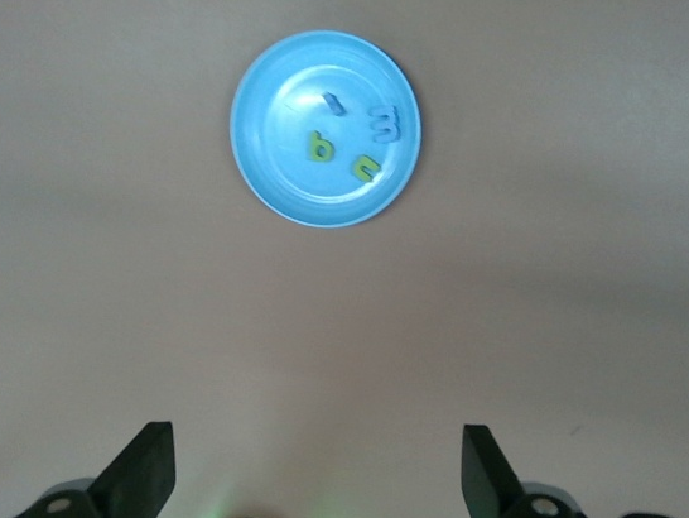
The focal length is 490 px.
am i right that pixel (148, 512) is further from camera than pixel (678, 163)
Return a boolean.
False
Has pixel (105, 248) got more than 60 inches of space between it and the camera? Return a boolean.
False
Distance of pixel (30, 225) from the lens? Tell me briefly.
23.9 inches, roughly.
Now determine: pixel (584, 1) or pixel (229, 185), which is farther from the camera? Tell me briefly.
That would be pixel (229, 185).
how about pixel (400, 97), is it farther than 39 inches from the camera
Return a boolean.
False
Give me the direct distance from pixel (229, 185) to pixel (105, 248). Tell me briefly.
Close to 7.2 inches.
